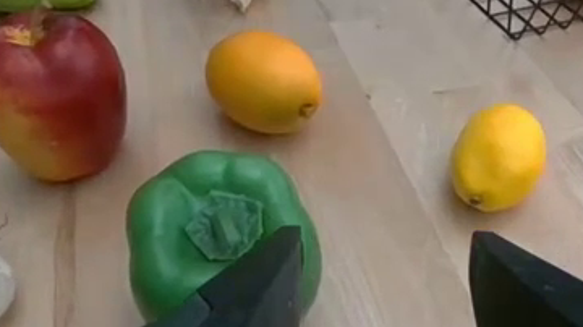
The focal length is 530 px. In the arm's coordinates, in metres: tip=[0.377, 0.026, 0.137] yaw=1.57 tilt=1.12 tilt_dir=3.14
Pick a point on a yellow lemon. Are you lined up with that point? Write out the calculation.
Yellow lemon: at (497, 156)
Where the gripper would land if it went straight down: below the picture
Error right in the picture ≈ 0.073 m
Error up in the picture ≈ 0.130 m
Picture right, in the arm's axes = (cos(yaw), sin(yaw)) = (cos(1.57), sin(1.57)) = (0.001, 1.000)
Picture up, in the arm's axes = (-sin(yaw), cos(yaw)) = (-1.000, 0.001)
Move = error right · picture right + error up · picture up = 0.073 · (0.001, 1.000) + 0.130 · (-1.000, 0.001) = (-0.130, 0.073) m
Goal = tip + move = (0.377, 0.026) + (-0.130, 0.073) = (0.247, 0.099) m
Distance to move = √((-0.130)² + 0.073²) = 0.149 m
Lined up (within 0.02 m)? 0.149 ≥ 0.02, so no
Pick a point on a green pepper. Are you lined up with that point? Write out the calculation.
Green pepper: at (217, 201)
Where the gripper would land if it went straight down: below the picture
Error right in the picture ≈ -0.058 m
Error up in the picture ≈ 0.066 m
Picture right, in the arm's axes = (cos(yaw), sin(yaw)) = (cos(1.57), sin(1.57)) = (0.001, 1.000)
Picture up, in the arm's axes = (-sin(yaw), cos(yaw)) = (-1.000, 0.001)
Move = error right · picture right + error up · picture up = -0.058 · (0.001, 1.000) + 0.066 · (-1.000, 0.001) = (-0.066, -0.058) m
Goal = tip + move = (0.377, 0.026) + (-0.066, -0.058) = (0.311, -0.032) m
Distance to move = √((-0.066)² + (-0.058)²) = 0.088 m
Lined up (within 0.02 m)? 0.088 ≥ 0.02, so no
